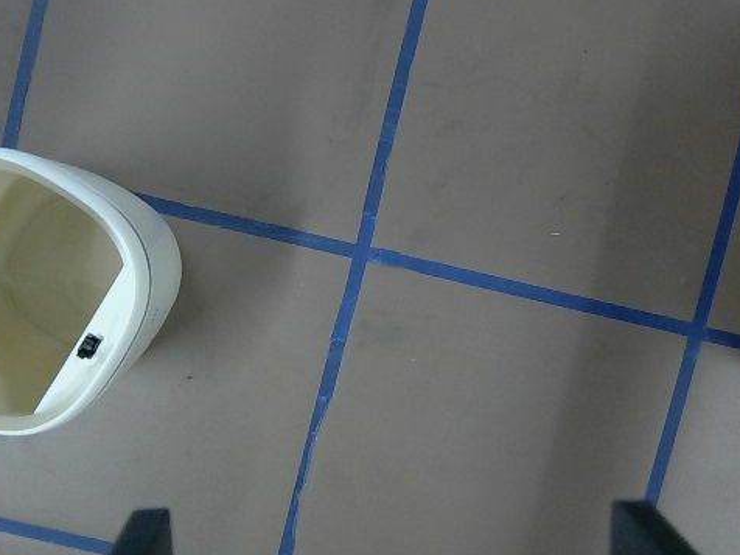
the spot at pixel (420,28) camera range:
471 mm.
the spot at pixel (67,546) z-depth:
492 mm.
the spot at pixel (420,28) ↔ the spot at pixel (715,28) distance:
197 mm.
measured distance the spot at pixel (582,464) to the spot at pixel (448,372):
113 mm.
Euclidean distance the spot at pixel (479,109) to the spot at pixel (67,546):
410 mm.
